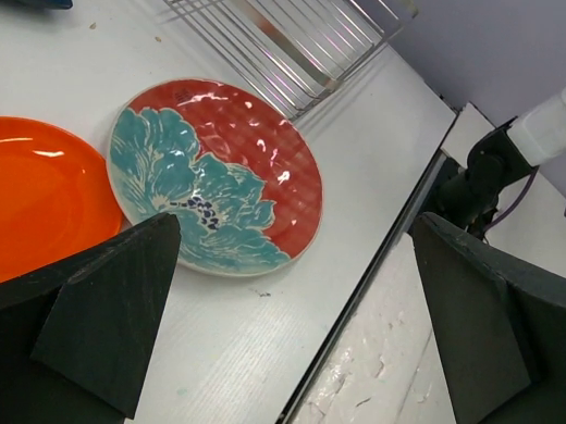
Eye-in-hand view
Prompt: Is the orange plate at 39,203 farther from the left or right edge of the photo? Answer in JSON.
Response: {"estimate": "right"}

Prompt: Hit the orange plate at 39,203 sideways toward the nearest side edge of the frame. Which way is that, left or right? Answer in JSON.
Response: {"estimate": "left"}

